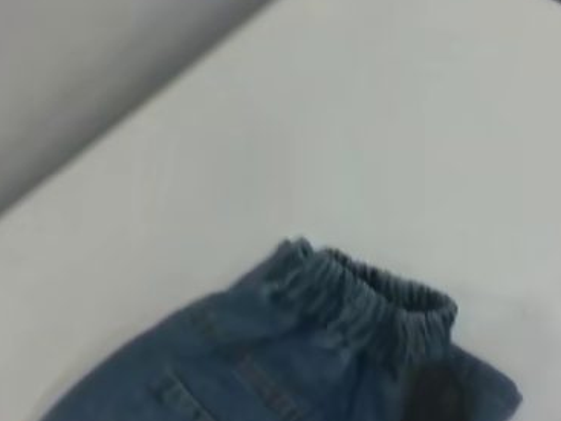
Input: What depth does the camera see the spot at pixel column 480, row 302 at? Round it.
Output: 65cm
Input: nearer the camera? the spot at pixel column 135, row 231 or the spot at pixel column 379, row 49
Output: The spot at pixel column 135, row 231
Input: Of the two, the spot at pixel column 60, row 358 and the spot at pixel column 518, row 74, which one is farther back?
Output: The spot at pixel column 518, row 74
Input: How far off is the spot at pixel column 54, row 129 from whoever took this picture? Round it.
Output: 71cm
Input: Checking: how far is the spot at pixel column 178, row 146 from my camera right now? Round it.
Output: 74cm
